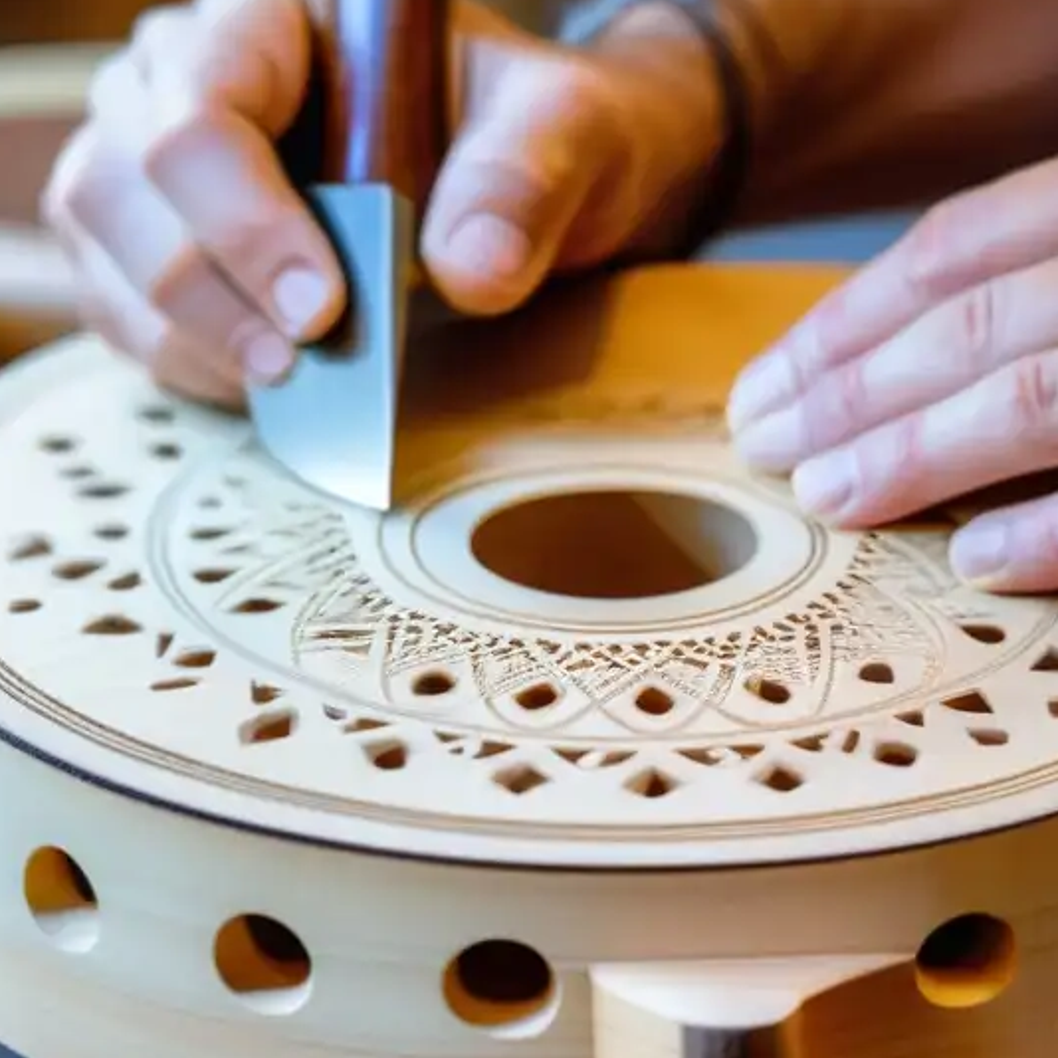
Tell me the distance from the viewpoint to the metal chisel blade. Answer in centimetres. Leave out the unit. -> 70.3
So how far away from us is pixel (682, 480) in this picture? Answer in centimetres. Leave out the unit. -> 70.5
How far does pixel (718, 529) lie from the point of view of this shot? Answer in centimetres. Leave out the unit. -> 70.0
Pixel (1021, 833) is how far from the camera? Answer in centimetres. Leave out the unit. -> 56.7
Give me the depth of pixel (1049, 216). Answer in centimetres. Leave out the unit. -> 68.4
Tell me how far it is between the metal chisel blade at (351, 357) and pixel (682, 480). Answer in centimetres. Leave out the unit. -> 6.8
Distance, pixel (718, 529) to pixel (1049, 216)? Answer in centimetres. Leave out the unit. -> 8.8
